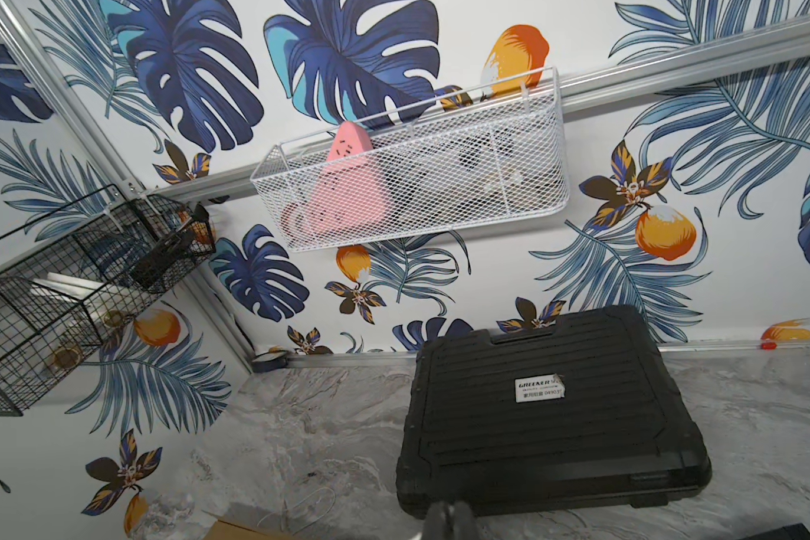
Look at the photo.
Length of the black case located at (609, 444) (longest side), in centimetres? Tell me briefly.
Roughly 36.5 cm.
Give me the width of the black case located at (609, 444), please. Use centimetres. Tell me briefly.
25.8 cm
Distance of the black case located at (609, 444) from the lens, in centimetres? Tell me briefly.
About 46.6 cm from the camera.
